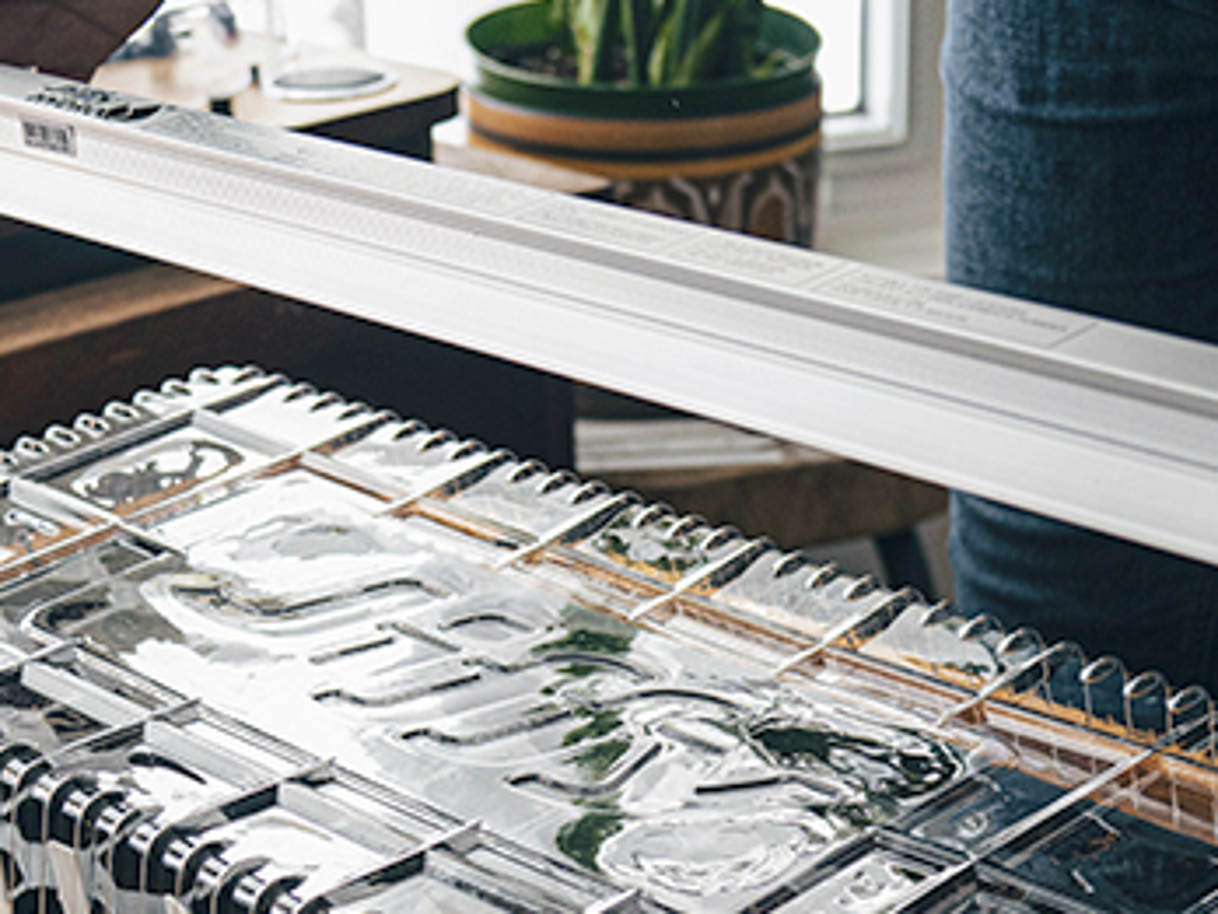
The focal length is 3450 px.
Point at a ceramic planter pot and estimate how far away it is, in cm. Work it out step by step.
Location: (659, 127)
Edges: (474, 78), (820, 166)
Size in the image = √((820 - 474)² + (166 - 78)²) = 357 px
Real size ≈ 19.1 cm
Distance = focal length × real size / size in the image = 3450 × 19.1 / 357 = 184.6 cm
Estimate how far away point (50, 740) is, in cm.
96.2
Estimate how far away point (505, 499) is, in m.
1.105
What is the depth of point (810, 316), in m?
0.854
